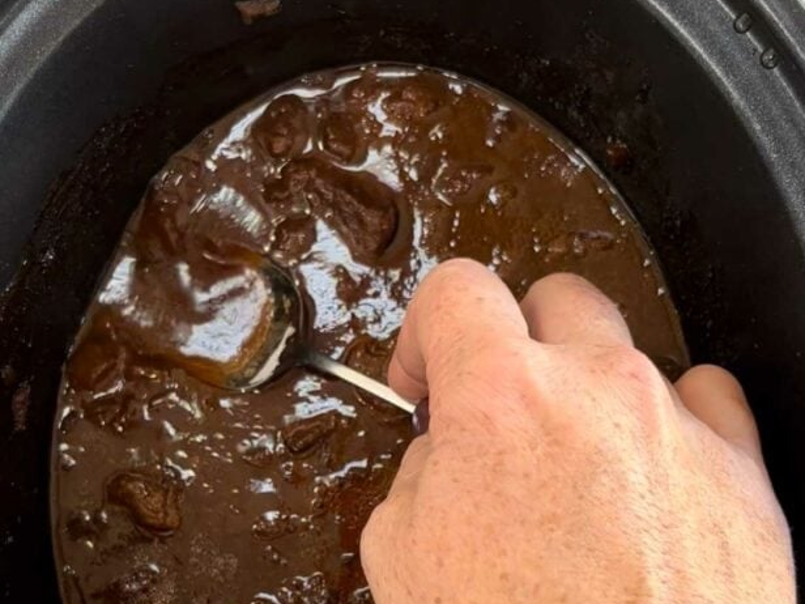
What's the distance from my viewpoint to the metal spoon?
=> 16.4 inches
